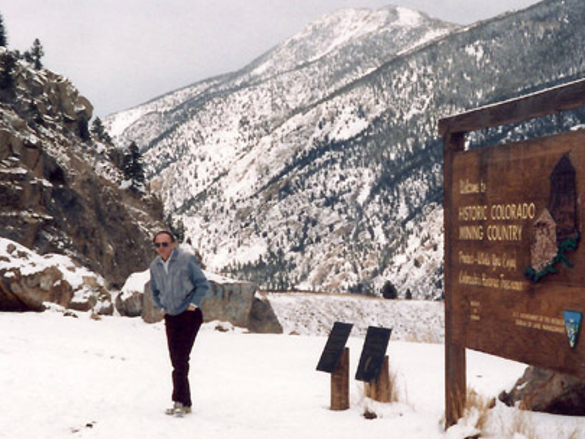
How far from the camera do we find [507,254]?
5.22 metres

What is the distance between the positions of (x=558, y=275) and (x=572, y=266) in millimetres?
189

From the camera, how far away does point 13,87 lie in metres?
34.8

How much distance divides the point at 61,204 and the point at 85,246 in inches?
102

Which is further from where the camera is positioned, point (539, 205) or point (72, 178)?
point (72, 178)

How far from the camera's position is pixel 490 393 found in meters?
7.67

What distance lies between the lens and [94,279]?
17.1m

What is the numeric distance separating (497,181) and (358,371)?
317cm

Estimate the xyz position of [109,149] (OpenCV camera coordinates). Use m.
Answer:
(-13.61, -5.21, 47.92)

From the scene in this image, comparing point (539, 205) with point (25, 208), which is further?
point (25, 208)

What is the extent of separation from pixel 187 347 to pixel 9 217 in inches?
962

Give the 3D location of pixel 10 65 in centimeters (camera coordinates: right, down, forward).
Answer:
(-1516, -830, 3508)

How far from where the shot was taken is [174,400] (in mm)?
6466

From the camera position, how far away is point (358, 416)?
6.71 metres

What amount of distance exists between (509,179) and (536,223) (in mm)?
524

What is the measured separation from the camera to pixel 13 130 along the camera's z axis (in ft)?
101

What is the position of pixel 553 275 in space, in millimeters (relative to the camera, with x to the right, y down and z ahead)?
(1967, 419, 4643)

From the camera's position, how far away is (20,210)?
29163 millimetres

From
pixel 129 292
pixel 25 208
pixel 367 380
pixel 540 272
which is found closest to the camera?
pixel 540 272

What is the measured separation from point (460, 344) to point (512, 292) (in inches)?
40.7

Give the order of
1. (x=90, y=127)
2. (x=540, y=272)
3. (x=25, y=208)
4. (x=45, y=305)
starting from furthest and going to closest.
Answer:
(x=90, y=127) → (x=25, y=208) → (x=45, y=305) → (x=540, y=272)

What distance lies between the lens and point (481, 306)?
5.60 metres
